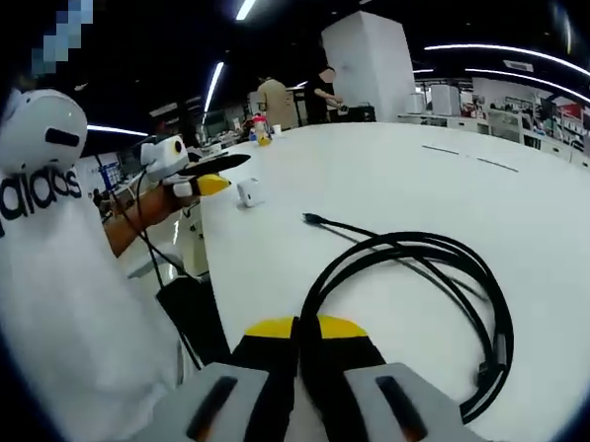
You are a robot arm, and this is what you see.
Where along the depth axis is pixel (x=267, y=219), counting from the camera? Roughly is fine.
Close to 11 inches.

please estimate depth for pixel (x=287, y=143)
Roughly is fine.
Roughly 38 inches from the viewpoint.

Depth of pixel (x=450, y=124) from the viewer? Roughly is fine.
67 inches.

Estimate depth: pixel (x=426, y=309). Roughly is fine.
4 inches.

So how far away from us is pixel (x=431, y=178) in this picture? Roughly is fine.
Around 12 inches.

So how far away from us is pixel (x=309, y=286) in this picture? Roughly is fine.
Around 6 inches.

